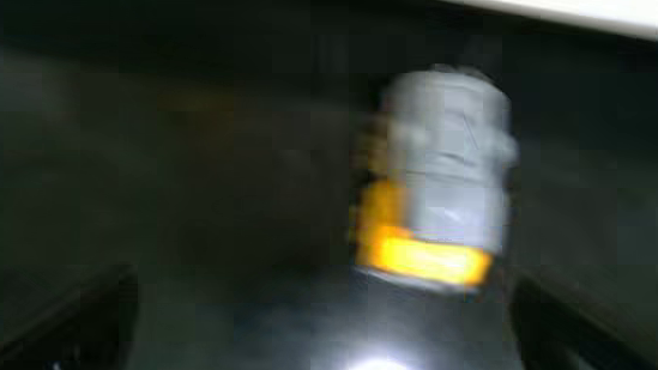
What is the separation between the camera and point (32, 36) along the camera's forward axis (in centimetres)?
24.5

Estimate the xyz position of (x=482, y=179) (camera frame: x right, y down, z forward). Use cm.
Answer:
(6.8, -0.3, 17.8)

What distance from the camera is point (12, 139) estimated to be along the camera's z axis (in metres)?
0.228

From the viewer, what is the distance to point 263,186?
23.8 cm

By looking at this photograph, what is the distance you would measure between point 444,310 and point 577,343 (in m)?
0.161

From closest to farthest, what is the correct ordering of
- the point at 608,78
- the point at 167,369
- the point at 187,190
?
the point at 167,369
the point at 187,190
the point at 608,78

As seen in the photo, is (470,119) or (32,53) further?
(32,53)

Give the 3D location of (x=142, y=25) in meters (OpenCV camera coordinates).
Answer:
(-0.128, -0.109, 0.254)

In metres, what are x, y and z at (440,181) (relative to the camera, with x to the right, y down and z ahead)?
(0.049, -0.002, 0.175)

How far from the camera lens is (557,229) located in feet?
0.824

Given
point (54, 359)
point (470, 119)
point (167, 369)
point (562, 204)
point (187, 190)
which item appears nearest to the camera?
point (54, 359)

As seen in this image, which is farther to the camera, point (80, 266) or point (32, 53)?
point (32, 53)

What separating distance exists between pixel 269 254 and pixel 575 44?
0.257 meters

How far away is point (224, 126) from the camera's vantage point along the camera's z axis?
0.244 m

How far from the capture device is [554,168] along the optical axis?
26.0 cm

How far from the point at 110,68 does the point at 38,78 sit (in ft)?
0.154

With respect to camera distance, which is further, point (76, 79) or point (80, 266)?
point (76, 79)

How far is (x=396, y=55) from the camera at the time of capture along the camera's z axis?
26.7 cm

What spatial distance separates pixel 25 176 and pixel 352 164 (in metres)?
0.202

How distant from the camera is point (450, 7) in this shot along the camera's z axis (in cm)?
27.8

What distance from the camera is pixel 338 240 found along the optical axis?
23.5 cm

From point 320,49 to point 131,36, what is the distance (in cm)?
12.9
